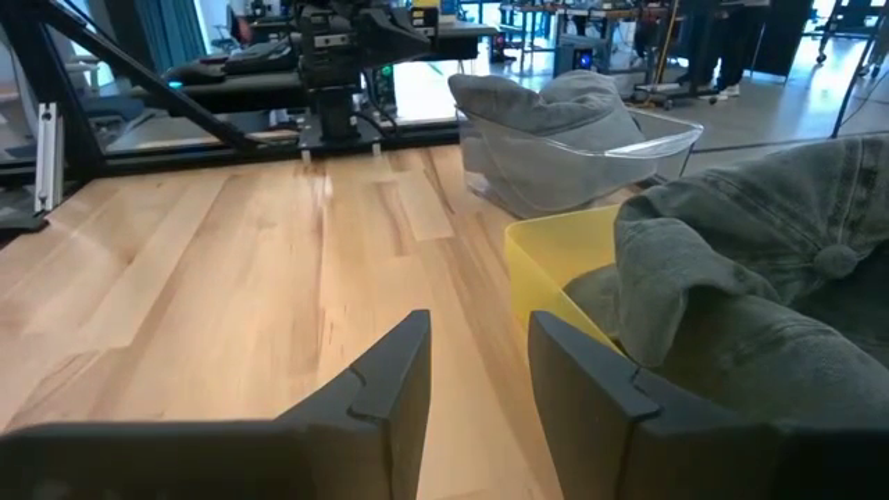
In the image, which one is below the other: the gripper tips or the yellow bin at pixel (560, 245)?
The gripper tips.

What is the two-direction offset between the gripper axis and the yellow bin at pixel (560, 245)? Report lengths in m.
0.082 meters right, 0.063 meters down.

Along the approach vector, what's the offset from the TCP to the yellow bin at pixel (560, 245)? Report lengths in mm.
Approx. 238 millimeters.

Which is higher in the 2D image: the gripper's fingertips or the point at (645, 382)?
The gripper's fingertips.

